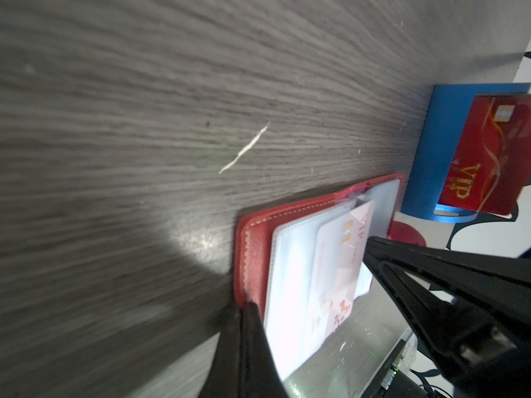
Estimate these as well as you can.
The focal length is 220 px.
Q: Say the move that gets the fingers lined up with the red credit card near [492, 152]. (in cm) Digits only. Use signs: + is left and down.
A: [-20.0, -3.7]
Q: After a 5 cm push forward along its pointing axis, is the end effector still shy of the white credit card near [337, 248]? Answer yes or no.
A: no
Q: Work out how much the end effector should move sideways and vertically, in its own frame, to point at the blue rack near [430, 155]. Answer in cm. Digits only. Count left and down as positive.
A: [-16.2, -3.1]
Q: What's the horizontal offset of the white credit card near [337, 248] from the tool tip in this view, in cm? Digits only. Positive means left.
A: -5.8
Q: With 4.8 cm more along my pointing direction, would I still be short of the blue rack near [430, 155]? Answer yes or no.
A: yes
